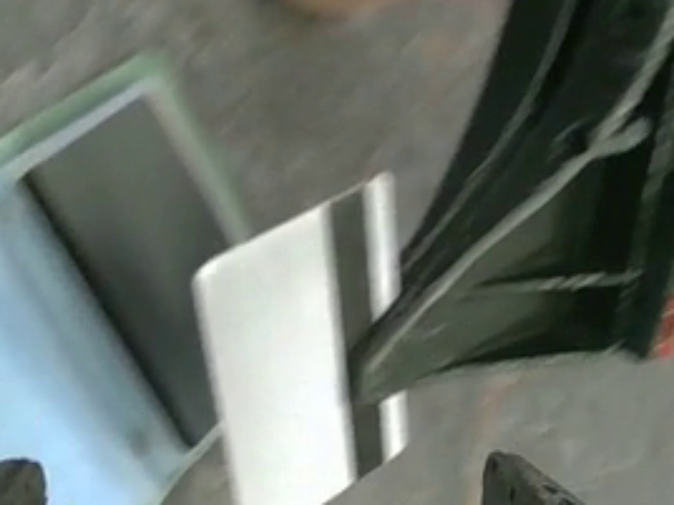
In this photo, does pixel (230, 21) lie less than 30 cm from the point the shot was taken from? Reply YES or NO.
NO
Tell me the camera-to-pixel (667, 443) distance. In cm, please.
63.3
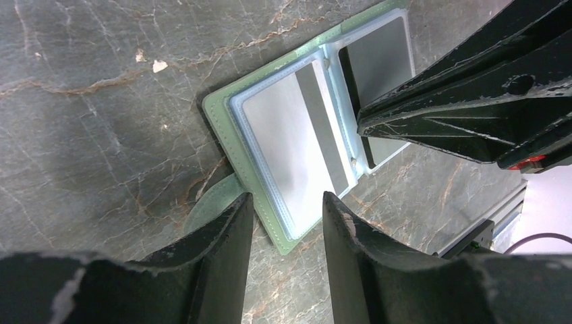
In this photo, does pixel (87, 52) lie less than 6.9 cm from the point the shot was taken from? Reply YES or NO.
NO
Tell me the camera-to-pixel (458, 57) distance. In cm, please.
14.2
